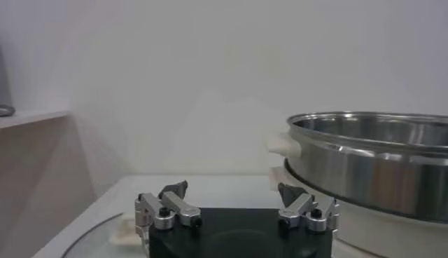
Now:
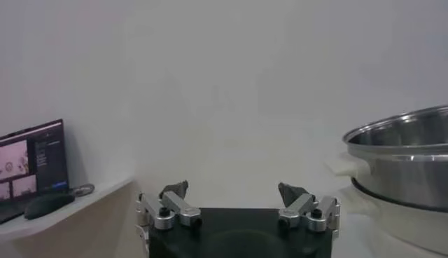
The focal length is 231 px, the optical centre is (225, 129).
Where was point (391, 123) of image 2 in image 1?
[335, 117]
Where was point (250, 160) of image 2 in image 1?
[198, 123]
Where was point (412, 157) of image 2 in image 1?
[341, 148]
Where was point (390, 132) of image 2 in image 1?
[332, 124]
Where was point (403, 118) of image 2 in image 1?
[346, 116]
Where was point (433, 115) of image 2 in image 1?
[371, 119]
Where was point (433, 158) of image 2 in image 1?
[358, 152]
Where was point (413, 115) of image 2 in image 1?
[354, 115]
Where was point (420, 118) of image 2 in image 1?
[359, 119]
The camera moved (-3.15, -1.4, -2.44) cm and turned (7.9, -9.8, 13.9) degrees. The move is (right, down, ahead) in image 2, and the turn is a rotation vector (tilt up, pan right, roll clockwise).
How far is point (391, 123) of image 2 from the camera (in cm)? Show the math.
Same point in image 1: (335, 117)
Lens distortion: small
With the camera's turn undone = (335, 117) rotated by (-7.9, 9.8, -13.9) degrees = (384, 115)
Parallax in y = 115 − 123 = -8 px, too small to triangulate
Depth ≈ 43.6 cm
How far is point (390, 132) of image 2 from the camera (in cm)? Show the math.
Same point in image 1: (332, 124)
Lens distortion: small
With the camera's turn undone = (332, 124) rotated by (-7.9, 9.8, -13.9) degrees = (383, 123)
Parallax in y = 123 − 132 = -9 px, too small to triangulate
Depth ≈ 43.3 cm
